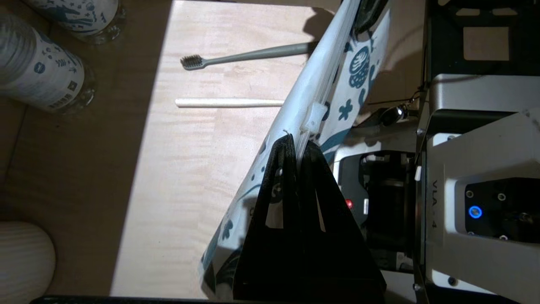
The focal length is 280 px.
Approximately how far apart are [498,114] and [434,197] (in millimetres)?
144

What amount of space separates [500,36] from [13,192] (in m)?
0.656

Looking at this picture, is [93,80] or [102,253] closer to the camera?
[102,253]

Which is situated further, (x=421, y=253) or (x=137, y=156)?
(x=421, y=253)

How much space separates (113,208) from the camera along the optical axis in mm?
291

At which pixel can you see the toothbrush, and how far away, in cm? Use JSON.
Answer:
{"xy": [248, 55], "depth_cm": 30.5}

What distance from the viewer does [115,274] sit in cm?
27.8

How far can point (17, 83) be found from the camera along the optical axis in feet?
0.789

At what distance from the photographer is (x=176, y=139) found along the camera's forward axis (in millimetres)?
299

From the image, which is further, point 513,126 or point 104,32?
point 104,32

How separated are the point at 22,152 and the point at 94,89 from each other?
0.109 m

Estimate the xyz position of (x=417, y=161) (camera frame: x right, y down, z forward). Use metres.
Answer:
(0.221, 0.010, 0.410)

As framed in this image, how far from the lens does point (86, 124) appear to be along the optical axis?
12.27 inches

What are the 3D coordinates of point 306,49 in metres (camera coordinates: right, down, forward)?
(0.041, -0.116, 0.302)

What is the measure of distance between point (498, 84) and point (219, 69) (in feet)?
1.208

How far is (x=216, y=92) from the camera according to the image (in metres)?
0.305

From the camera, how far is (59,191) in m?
0.300

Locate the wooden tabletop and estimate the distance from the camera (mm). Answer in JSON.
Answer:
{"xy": [186, 139], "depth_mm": 298}

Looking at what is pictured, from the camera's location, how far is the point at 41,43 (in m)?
0.247
